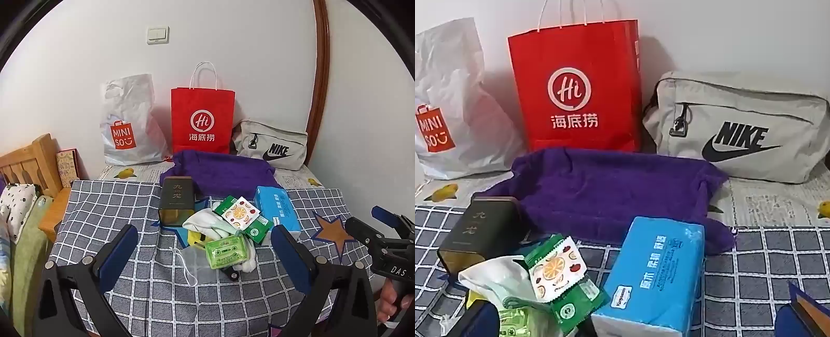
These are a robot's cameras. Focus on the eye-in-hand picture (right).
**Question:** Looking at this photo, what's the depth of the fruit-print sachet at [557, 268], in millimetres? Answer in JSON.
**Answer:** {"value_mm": 327}

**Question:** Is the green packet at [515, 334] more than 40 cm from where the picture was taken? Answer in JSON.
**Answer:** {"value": false}

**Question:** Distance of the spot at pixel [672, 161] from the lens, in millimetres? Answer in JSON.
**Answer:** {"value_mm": 579}

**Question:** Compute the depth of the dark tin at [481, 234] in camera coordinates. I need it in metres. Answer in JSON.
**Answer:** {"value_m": 0.383}

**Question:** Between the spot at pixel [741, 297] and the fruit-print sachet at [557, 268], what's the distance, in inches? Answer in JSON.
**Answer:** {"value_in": 8.3}

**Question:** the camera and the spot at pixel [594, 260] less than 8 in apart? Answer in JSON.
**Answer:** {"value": false}

